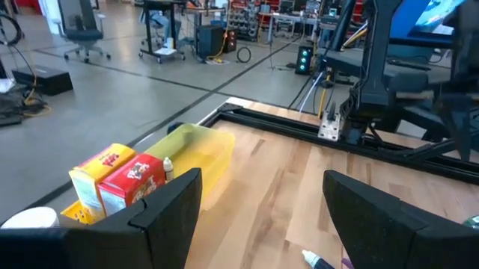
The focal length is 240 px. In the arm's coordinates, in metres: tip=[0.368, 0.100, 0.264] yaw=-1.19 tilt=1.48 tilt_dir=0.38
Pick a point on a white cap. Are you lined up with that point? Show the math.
White cap: at (37, 217)
Where the gripper would land if lowered straight down: below the image
Error right in the image ≈ -0.207 m
Error up in the image ≈ 0.094 m
Image right, in the arm's axes = (cos(yaw), sin(yaw)) = (cos(-1.19), sin(-1.19)) = (0.372, -0.928)
Image up, in the arm's axes = (-sin(yaw), cos(yaw)) = (0.928, 0.372)
Move = error right * image right + error up * image up = -0.207 * (0.372, -0.928) + 0.094 * (0.928, 0.372) = (0.010, 0.227) m
Goal = tip + move = (0.368, 0.100) + (0.010, 0.227) = (0.378, 0.327) m
Distance to move = sqrt(0.010^2 + 0.227^2) = 0.227 m
Lined up (within 0.02 m)? 0.227 >= 0.02, so no
